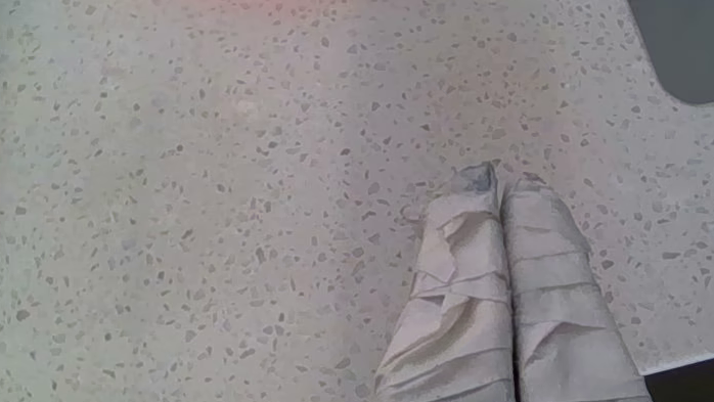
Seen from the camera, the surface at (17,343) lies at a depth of twenty-seven centimetres.
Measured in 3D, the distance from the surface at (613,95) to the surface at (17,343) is twenty-six centimetres.
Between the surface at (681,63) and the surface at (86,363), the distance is twenty-seven centimetres.
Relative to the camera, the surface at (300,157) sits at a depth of twenty-eight centimetres.
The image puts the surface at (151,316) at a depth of twenty-seven centimetres.
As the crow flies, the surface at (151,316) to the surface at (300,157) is nine centimetres.
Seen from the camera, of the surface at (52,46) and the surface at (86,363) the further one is the surface at (52,46).
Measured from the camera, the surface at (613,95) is twenty-seven centimetres away.
